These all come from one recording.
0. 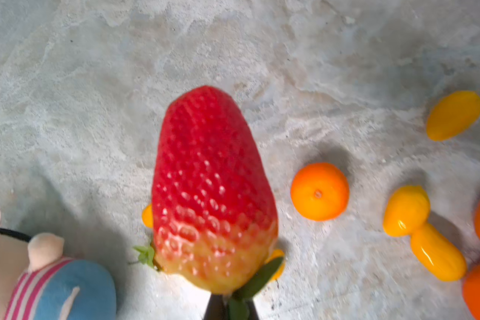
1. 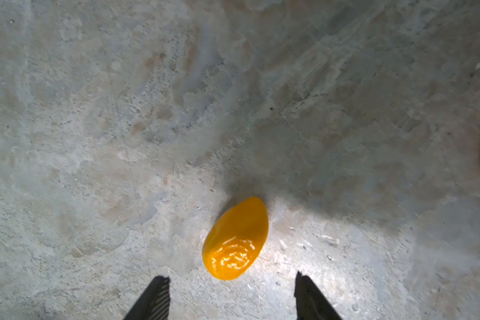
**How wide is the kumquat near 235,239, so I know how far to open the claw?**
0.023 m

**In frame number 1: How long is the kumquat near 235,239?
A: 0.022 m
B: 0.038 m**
B: 0.038 m

